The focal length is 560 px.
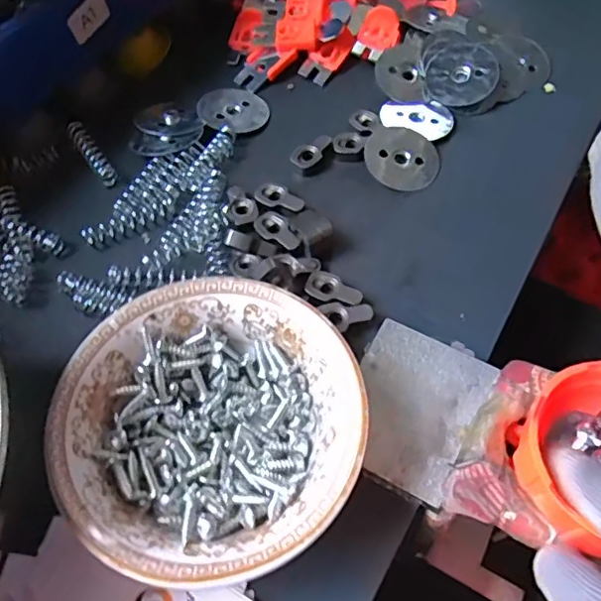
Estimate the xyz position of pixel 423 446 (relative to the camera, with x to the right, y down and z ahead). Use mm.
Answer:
(55, 66, 253)

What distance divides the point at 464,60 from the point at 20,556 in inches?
14.88

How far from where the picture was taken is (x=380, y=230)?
0.323 metres

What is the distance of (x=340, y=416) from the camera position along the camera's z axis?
227 mm

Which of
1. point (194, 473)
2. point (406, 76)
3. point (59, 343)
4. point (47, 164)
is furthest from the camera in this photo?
point (406, 76)

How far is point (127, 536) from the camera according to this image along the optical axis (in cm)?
20.3

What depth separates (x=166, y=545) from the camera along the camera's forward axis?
0.204 metres

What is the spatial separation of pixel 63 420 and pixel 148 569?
68 mm

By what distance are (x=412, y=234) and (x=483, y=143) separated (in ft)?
0.300

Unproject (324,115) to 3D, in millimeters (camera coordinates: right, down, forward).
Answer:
(16, -122, 370)

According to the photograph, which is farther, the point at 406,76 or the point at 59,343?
the point at 406,76

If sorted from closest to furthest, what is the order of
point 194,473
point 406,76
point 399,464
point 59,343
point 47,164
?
point 194,473 → point 399,464 → point 59,343 → point 47,164 → point 406,76

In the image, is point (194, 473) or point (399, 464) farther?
point (399, 464)

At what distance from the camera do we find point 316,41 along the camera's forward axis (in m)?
0.387

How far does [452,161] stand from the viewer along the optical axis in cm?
35.3

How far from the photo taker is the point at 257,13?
41.0 centimetres

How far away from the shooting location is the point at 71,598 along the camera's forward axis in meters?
0.223

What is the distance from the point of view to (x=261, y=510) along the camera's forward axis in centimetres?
21.5

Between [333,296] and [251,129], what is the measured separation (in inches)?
5.43

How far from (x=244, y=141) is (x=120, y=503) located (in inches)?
9.23

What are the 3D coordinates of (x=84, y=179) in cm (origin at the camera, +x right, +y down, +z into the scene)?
(-13.3, -7.5, 34.8)

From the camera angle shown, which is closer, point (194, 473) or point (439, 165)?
point (194, 473)

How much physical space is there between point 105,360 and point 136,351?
0.046ft
